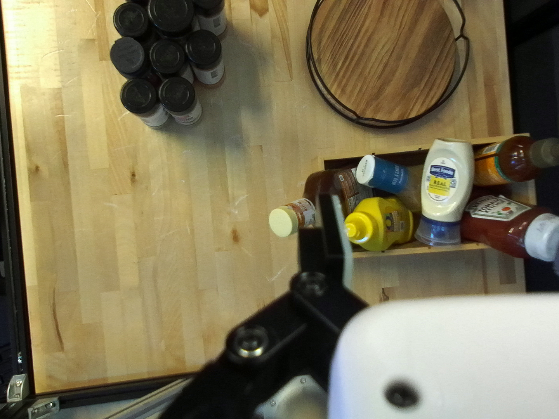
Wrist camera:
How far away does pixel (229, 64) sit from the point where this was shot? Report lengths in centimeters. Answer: approx. 61.6 centimeters
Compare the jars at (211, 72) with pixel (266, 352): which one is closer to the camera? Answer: pixel (266, 352)
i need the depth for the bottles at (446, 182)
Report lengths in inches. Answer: approx. 20.0 inches
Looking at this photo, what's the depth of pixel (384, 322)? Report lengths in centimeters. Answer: approx. 8.8 centimeters
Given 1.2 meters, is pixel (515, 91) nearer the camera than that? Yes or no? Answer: yes
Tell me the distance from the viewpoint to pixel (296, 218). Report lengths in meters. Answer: approx. 0.460 meters
